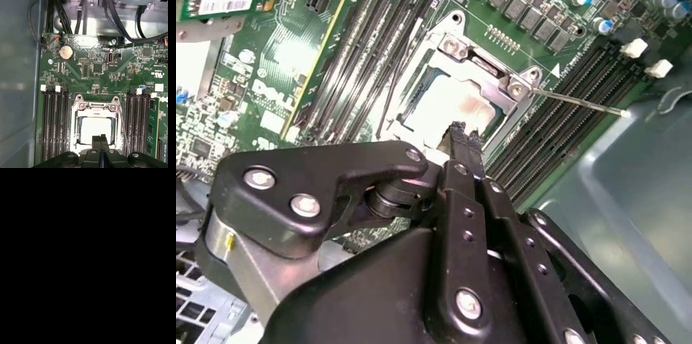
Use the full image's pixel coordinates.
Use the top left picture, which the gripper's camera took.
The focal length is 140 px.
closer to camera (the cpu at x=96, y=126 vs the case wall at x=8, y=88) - the case wall
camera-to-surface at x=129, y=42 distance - 0.21 m
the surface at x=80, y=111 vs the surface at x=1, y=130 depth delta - 0.07 m
